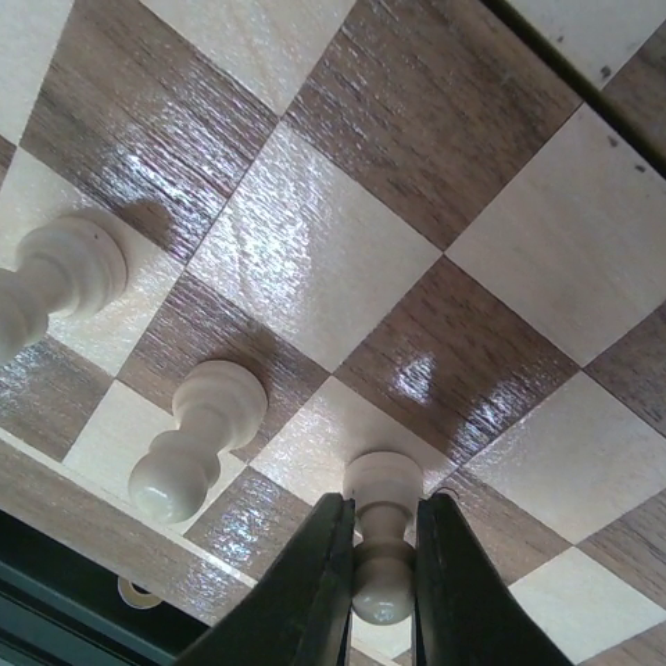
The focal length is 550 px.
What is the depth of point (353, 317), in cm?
9.0
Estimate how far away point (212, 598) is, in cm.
13.3
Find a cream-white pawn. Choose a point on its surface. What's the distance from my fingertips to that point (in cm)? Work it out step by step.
Where the fingertips would meet: at (389, 524), depth ≈ 9.5 cm
Cream-white pawn: at (221, 403), depth ≈ 9.1 cm
Forward = object depth - fingertip depth = 9.1 - 9.5 = -0.4 cm
Right of the fingertips ≈ -2.8 cm
Down from the fingertips ≈ -2.2 cm
Distance = √(forward² + right² + down²) = √((-0.4)² + (-2.8)² + (-2.2)²) = 3.6 cm
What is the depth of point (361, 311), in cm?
9.0
